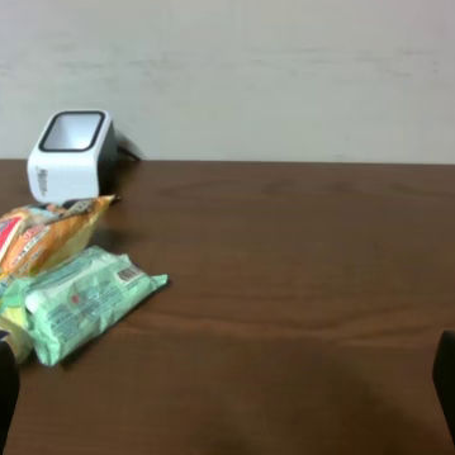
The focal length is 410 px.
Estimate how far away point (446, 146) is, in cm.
57.5
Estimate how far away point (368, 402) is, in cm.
26.5
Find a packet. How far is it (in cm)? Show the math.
Position in the image: (77, 297)
Edges: (65, 262), (109, 327)
Apparent span = √((109 - 65)² + (327 - 262)²) = 78 px
Physical span ≈ 6.5 cm
Depth = focal length · physical span / apparent span = 410 · 6.5 / 78 = 34.2 cm
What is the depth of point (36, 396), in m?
0.279
